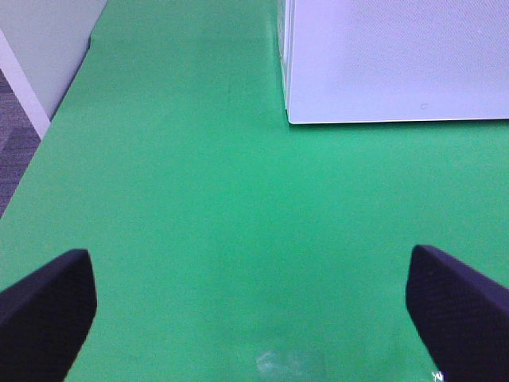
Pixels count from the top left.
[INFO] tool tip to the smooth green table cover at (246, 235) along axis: 11 inches
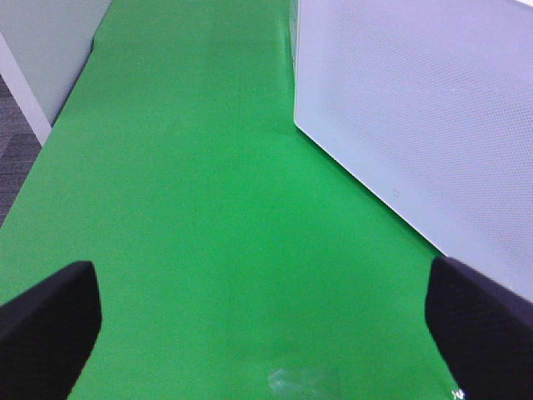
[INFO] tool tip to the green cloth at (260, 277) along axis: 10 inches
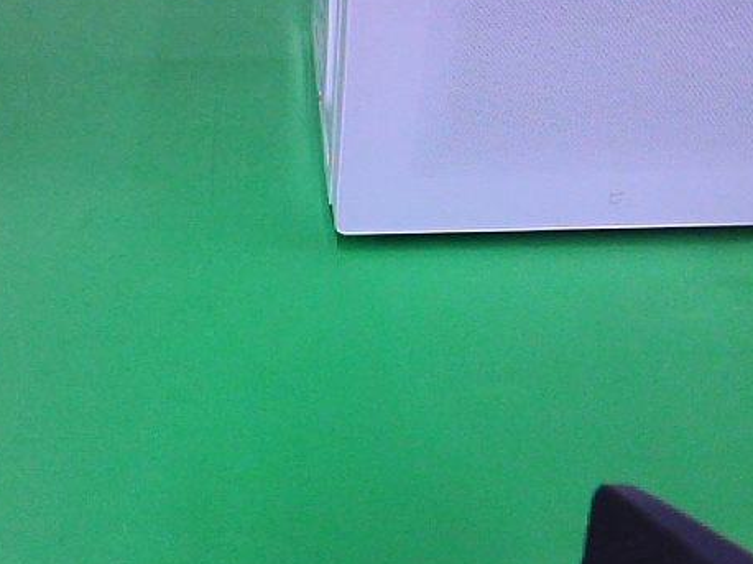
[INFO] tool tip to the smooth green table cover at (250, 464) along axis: 11 inches
